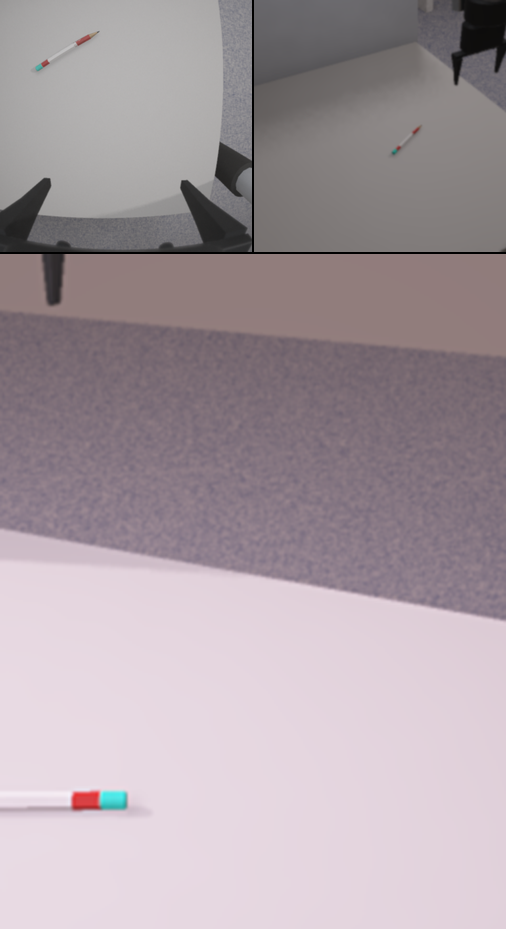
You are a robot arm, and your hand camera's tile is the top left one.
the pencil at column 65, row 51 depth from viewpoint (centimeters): 31.2
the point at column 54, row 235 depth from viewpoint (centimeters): 125.4
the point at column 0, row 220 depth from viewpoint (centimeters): 6.3
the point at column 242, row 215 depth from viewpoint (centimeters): 132.2
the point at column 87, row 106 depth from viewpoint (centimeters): 34.4
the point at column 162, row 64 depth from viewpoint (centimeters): 33.6
